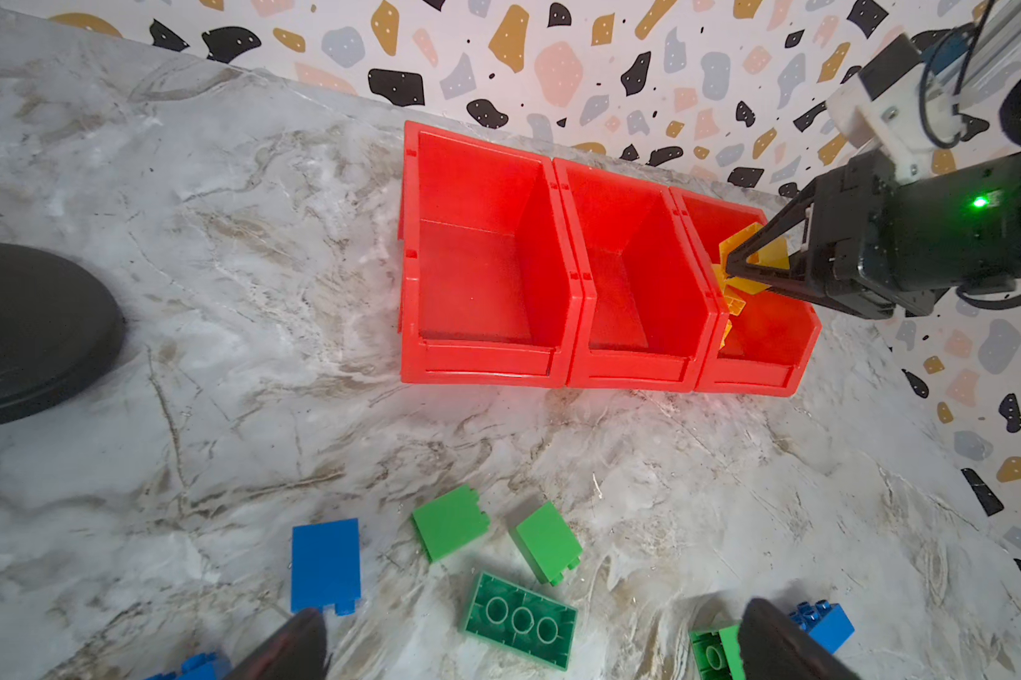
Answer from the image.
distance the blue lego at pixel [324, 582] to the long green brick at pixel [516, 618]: 109 mm
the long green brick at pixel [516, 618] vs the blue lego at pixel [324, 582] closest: the blue lego
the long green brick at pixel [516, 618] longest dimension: 64 mm
